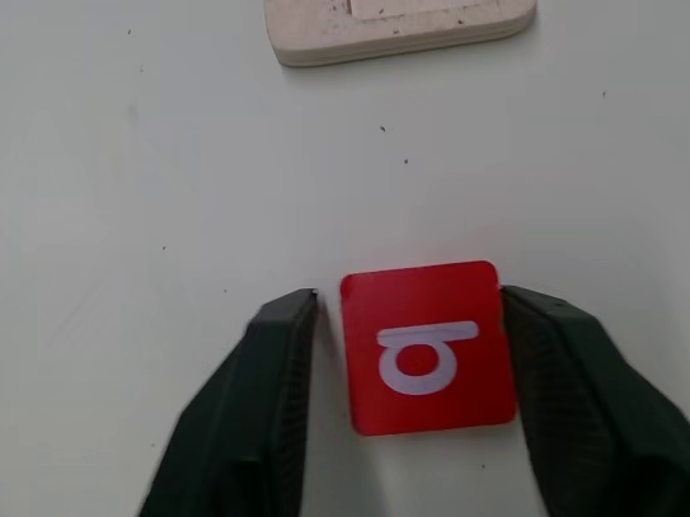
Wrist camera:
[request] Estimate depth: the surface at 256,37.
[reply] 119 mm.
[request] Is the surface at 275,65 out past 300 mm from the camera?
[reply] Nope.
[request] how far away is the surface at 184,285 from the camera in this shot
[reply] 113 mm.
